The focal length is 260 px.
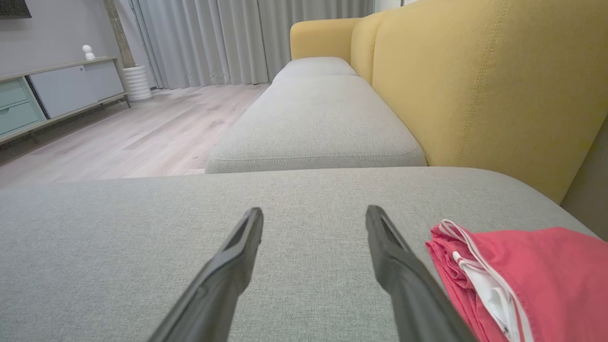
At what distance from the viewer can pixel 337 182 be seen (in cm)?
41.1

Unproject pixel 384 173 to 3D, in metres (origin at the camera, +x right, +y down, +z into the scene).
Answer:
(0.139, 0.004, 0.440)

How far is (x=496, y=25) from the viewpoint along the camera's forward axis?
45.8cm

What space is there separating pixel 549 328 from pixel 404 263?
0.650ft

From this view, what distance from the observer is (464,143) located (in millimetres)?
546

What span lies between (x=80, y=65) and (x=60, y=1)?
0.753 metres

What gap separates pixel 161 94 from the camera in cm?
341.9

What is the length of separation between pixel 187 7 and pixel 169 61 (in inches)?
28.69

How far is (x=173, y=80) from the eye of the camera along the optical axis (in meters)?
3.744

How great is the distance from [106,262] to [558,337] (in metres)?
0.418

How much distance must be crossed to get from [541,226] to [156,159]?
168.7 cm

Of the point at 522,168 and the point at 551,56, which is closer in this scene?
the point at 551,56

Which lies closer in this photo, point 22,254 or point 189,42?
point 22,254

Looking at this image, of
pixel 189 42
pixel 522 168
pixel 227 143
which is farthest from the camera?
pixel 189 42

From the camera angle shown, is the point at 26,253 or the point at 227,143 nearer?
the point at 26,253

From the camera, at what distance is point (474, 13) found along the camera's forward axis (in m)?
0.504

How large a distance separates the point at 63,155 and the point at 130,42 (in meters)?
2.140

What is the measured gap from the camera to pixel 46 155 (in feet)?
5.745

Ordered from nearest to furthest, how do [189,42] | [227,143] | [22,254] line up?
[22,254] → [227,143] → [189,42]

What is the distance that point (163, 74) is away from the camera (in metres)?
3.713

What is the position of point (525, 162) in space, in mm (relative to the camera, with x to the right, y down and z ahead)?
(466, -18, 523)

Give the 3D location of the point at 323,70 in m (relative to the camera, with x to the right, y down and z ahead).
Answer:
(0.130, -0.657, 1.756)

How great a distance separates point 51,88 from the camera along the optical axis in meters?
1.970
